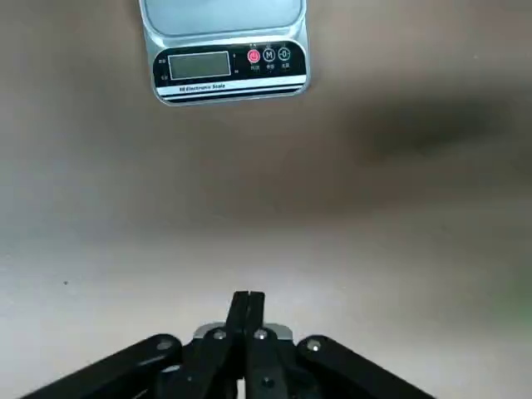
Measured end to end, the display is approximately 5.3 cm.
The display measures 2.1 cm across.
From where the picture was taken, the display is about 29.3 cm away.
